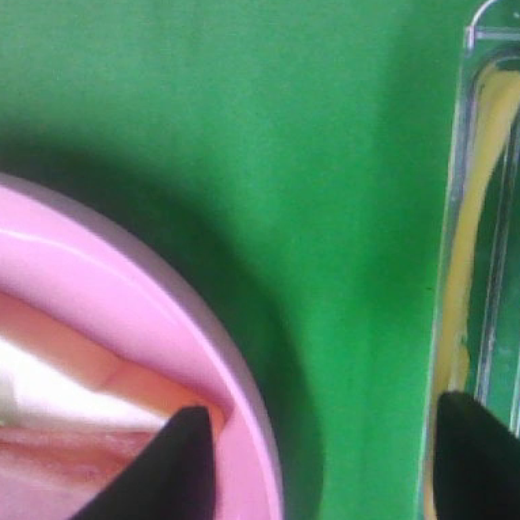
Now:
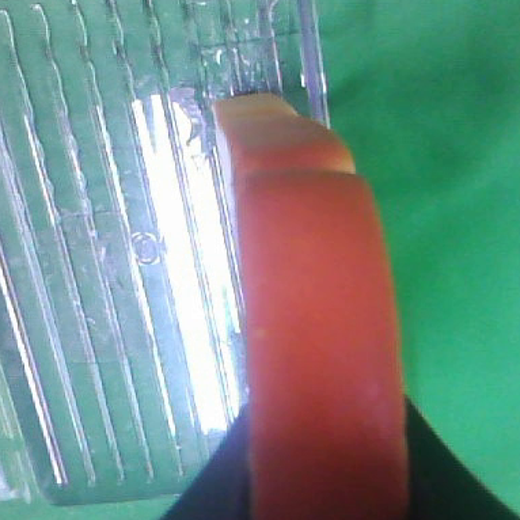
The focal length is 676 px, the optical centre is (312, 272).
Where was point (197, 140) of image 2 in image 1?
out of view
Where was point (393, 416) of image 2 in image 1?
moved
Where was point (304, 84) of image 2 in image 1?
out of view
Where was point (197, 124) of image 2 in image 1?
out of view
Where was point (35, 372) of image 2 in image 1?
hidden
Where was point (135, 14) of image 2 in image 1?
out of view
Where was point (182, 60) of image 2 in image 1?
out of view
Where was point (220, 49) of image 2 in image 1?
out of view
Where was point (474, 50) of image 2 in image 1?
out of view
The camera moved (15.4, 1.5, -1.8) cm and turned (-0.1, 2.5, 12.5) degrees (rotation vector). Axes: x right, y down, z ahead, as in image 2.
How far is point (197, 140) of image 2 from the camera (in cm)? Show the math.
Same point in image 1: out of view, so can't triangulate
Depth by eye ≈ 21.2 cm
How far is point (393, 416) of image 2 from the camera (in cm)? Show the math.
Same point in image 1: it moved, so can't triangulate
Depth by eye ≈ 7.9 cm
